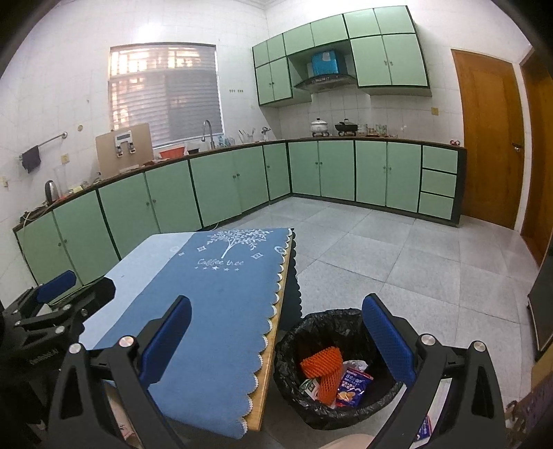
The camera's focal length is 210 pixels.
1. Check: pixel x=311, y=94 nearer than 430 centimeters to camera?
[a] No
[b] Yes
b
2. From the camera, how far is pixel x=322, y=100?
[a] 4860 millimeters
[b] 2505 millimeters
b
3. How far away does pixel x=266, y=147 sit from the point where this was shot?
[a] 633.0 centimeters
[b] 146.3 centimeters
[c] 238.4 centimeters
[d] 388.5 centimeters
c
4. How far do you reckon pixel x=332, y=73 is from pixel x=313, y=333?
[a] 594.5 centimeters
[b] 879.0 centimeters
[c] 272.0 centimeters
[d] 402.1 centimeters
c
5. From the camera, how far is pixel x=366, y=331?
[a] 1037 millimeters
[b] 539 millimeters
b
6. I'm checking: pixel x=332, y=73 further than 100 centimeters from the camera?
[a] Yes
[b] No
a
